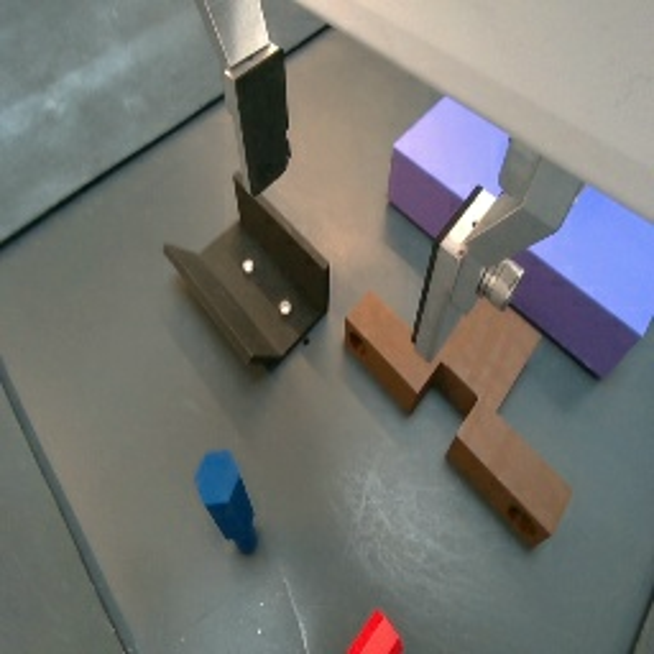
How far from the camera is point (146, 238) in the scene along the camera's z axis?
0.398m

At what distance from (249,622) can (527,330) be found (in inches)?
10.21

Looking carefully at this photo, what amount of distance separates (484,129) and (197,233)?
11.52 inches

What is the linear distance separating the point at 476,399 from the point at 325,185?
0.234 m

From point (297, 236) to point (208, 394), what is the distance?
0.122 metres

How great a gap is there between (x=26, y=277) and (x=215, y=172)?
0.199 meters

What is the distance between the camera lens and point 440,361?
0.991ft

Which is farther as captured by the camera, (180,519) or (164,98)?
(164,98)

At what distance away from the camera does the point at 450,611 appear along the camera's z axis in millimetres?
257

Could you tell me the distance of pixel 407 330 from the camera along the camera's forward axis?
1.031ft

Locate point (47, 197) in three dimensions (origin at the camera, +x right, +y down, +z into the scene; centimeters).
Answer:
(-27.9, -9.9, 40.4)

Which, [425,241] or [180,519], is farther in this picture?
[425,241]

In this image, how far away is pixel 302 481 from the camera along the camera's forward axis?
29.4cm

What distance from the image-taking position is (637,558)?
0.889 feet

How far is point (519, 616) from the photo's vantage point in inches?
10.06

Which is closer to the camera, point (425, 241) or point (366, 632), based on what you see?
point (366, 632)

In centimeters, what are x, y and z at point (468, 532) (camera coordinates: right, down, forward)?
(10.5, 10.9, 27.8)

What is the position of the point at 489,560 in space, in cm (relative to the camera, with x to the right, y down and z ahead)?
(11.6, 12.0, 27.0)

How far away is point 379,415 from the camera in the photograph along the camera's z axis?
316mm

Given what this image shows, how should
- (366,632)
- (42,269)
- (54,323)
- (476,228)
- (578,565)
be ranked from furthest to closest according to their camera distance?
(42,269) → (54,323) → (578,565) → (366,632) → (476,228)

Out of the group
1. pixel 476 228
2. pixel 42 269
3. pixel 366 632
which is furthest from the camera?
pixel 42 269

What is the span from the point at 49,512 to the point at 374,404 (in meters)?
0.241

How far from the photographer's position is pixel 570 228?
328mm
